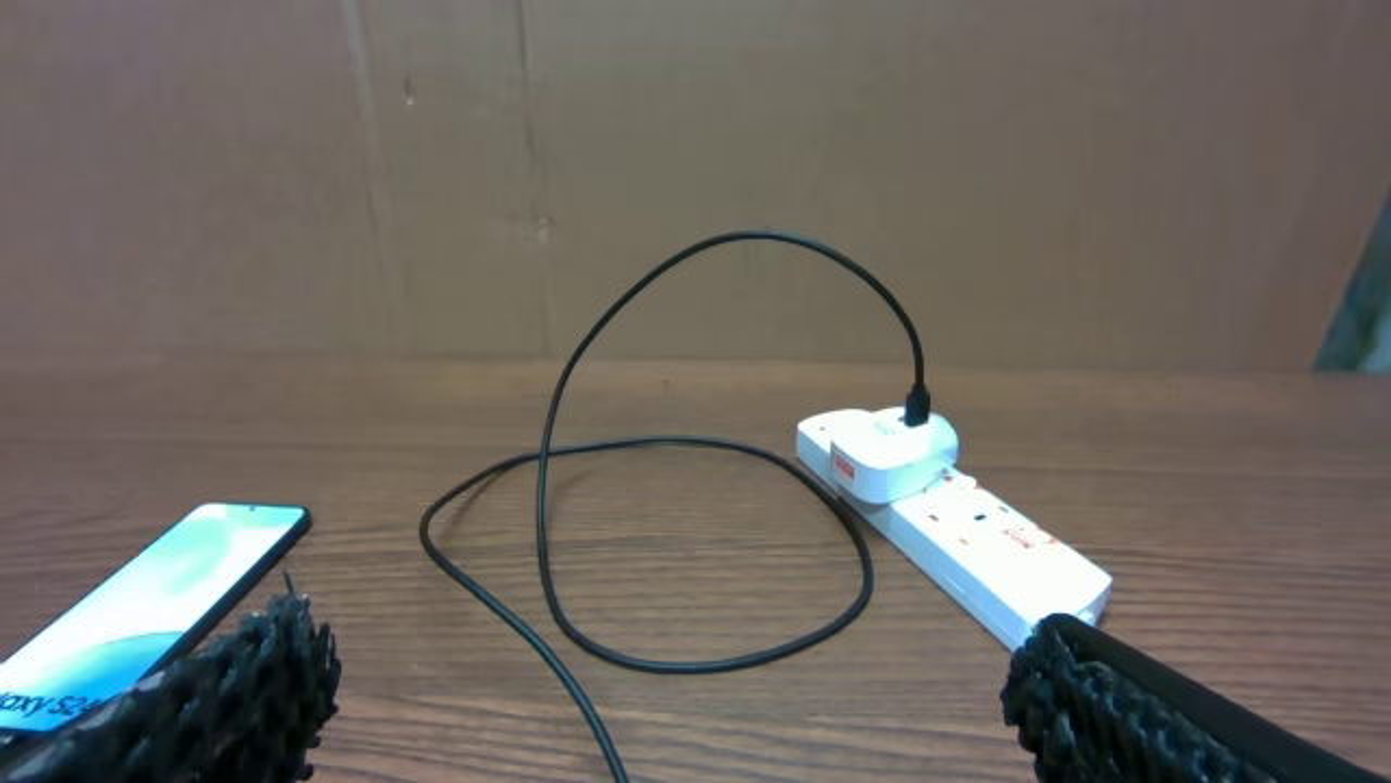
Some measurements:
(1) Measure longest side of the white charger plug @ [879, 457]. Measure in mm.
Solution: 101 mm
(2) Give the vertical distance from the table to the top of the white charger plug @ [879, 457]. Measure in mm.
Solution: 57 mm
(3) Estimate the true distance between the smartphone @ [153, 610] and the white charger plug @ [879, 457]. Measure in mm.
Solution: 381 mm
